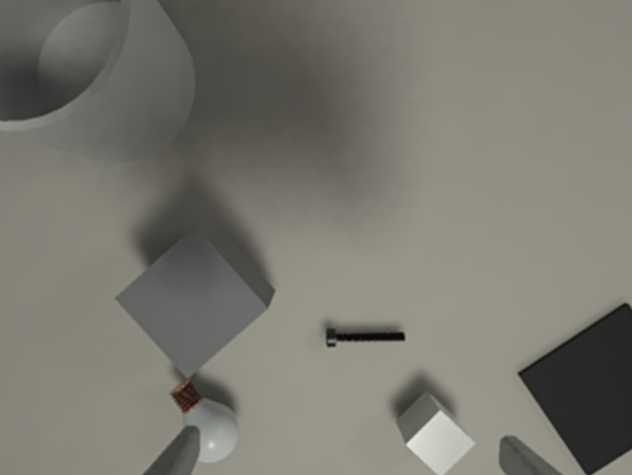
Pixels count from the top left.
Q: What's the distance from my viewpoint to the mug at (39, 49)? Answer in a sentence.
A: The z-distance from the camera to the mug at (39, 49) is 8.0 inches.
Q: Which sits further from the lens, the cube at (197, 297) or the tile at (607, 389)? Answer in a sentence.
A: As for the tile at (607, 389) and the cube at (197, 297), the farther away is the tile.
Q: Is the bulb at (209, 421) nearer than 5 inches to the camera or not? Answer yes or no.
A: no
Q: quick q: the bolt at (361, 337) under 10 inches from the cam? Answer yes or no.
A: yes
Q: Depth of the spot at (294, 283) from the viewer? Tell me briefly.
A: The spot at (294, 283) is at a depth of 8.6 inches.
